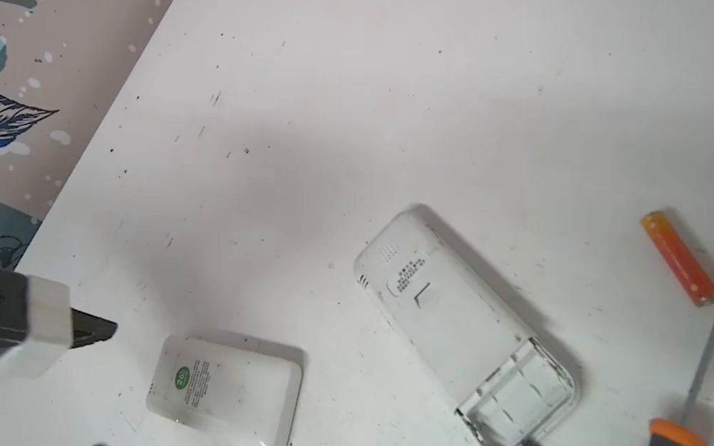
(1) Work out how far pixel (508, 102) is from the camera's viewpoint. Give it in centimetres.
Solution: 31.0cm
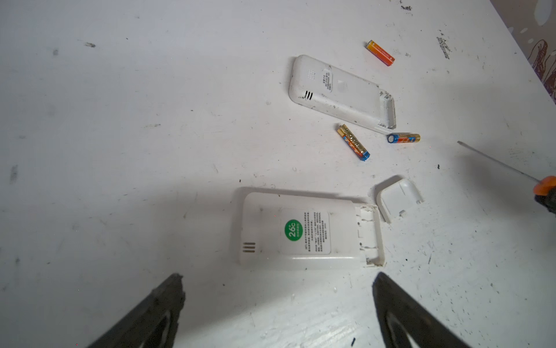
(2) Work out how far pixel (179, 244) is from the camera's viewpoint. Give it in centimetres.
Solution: 14.1cm
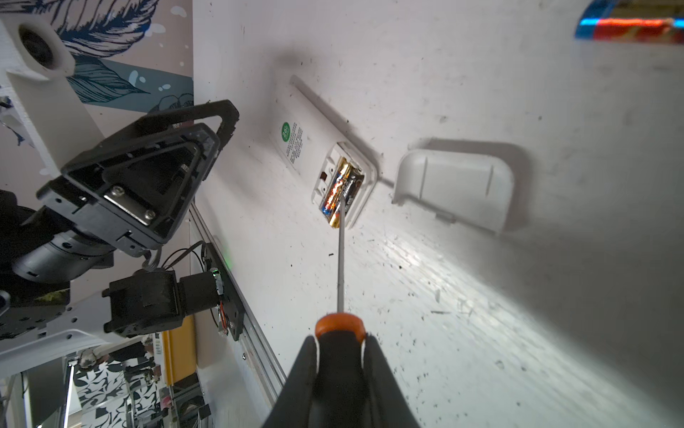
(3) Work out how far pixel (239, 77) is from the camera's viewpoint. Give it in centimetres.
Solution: 31.2cm
